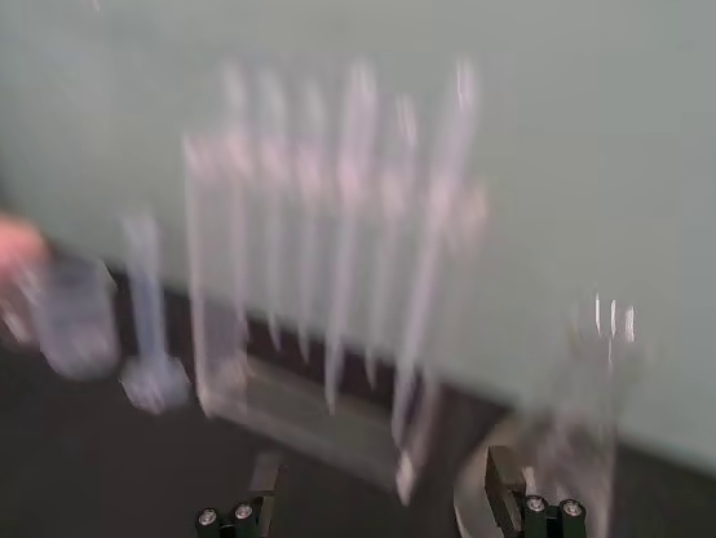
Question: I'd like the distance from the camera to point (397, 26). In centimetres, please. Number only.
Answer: 55.7

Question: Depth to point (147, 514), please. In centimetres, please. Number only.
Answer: 28.6

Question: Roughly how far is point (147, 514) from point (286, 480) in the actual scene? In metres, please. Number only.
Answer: 0.082

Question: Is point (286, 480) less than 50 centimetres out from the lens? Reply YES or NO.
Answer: YES

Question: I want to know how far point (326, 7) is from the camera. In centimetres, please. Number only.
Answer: 57.8

